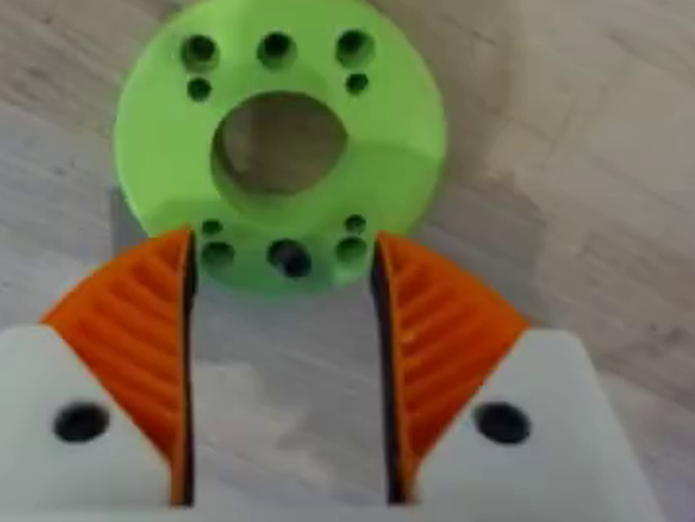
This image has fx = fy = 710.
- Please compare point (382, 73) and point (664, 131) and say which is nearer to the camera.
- point (382, 73)
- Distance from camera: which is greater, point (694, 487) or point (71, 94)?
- point (694, 487)
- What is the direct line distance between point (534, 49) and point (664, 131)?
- approx. 51 millimetres
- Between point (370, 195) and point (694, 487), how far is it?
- approx. 197 millimetres
